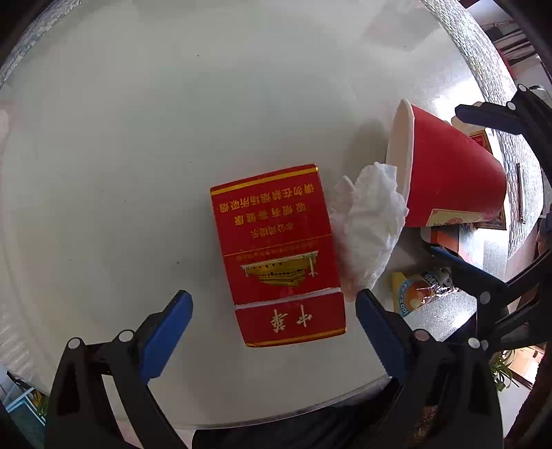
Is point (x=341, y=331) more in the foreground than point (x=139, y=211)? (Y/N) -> Y.
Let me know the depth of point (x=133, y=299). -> 12.3 cm.
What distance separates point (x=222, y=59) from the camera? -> 11.3 cm.
